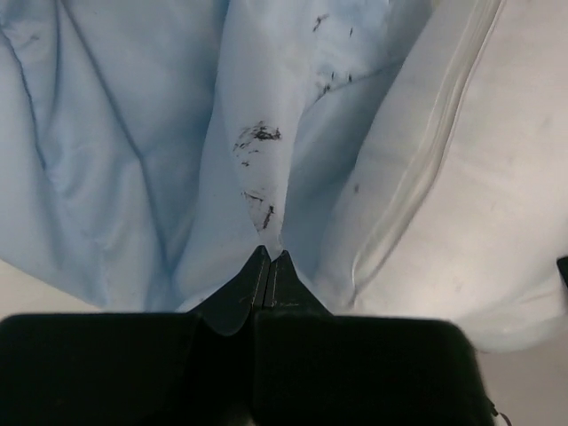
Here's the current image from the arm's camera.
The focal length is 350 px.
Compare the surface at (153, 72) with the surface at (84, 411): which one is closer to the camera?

The surface at (84, 411) is closer to the camera.

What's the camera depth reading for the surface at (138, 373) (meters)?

About 0.030m.

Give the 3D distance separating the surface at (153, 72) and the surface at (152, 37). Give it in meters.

Around 0.021m, point to point.

